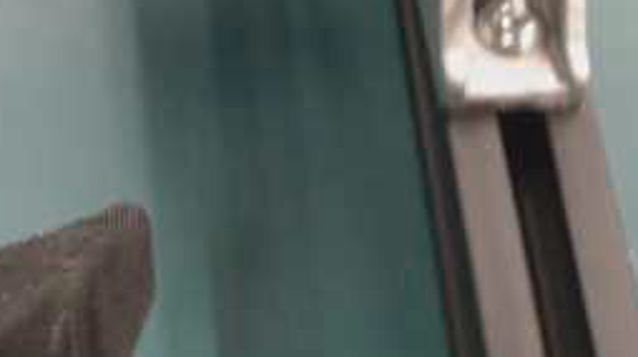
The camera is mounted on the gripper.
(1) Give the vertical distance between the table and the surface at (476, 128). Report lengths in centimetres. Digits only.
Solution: 3.7
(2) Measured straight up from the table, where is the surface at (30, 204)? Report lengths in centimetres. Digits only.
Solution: 0.0
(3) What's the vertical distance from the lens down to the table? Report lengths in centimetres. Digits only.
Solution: 19.6
